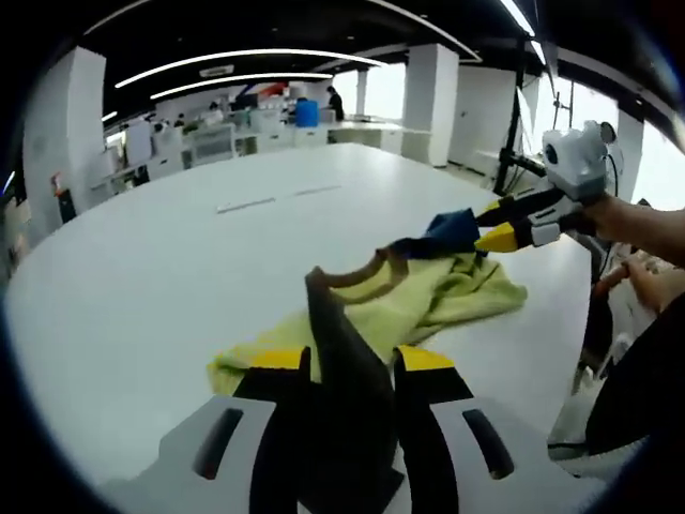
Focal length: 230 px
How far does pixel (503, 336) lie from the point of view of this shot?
That's 191 mm.
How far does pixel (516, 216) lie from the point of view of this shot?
That's 221 mm.
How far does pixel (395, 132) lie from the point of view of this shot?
That's 2813 mm.
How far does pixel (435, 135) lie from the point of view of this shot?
That's 3546 mm.
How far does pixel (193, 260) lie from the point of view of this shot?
That's 276 mm.
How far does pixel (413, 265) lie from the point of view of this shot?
That's 267 mm.
